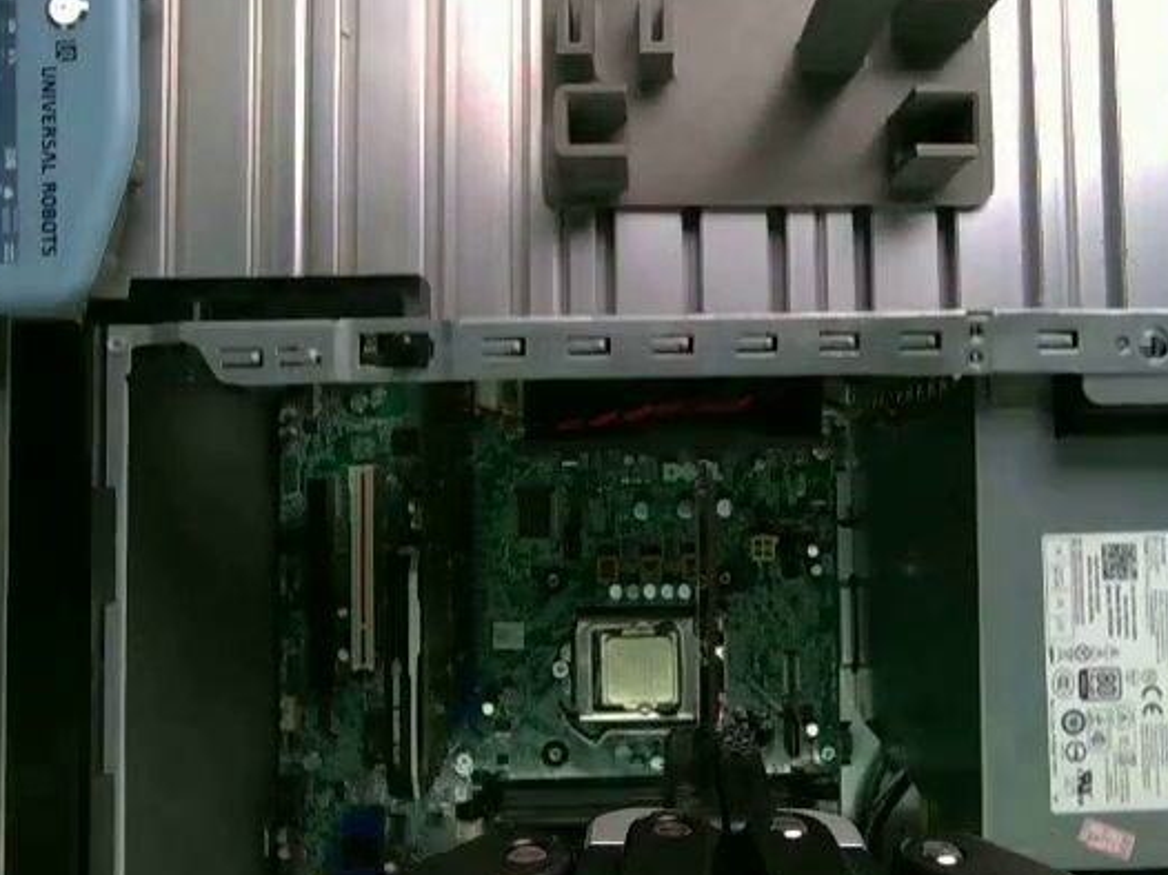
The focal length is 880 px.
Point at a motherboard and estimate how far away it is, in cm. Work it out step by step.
Position in the image: (647, 596)
Opposite edges: (280, 650), (838, 650)
Size in pixels = 838 − 280 = 558 px
Actual size ≈ 24.3 cm
Depth = focal length × actual size / size in pixels = 880 × 24.3 / 558 = 38.3 cm
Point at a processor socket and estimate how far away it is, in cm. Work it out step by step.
Position in the image: (638, 662)
Opposite edges: (636, 614), (636, 725)
Size in pixels = 725 − 614 = 111 px
Actual size ≈ 4.8 cm
Depth = focal length × actual size / size in pixels = 880 × 4.8 / 111 = 38.1 cm
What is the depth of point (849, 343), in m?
0.23
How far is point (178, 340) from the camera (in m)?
0.23
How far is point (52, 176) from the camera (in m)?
0.36
